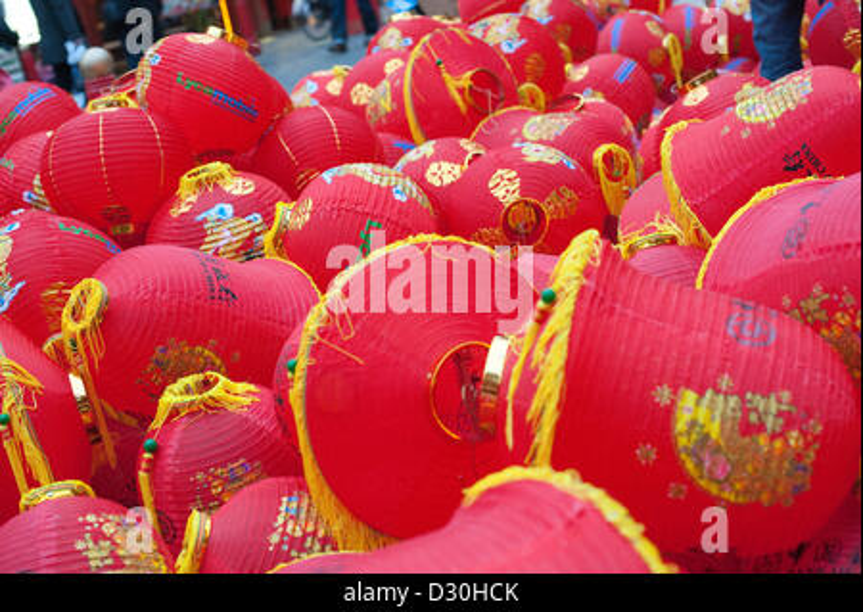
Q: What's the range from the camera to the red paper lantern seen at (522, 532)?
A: ~119.7 cm
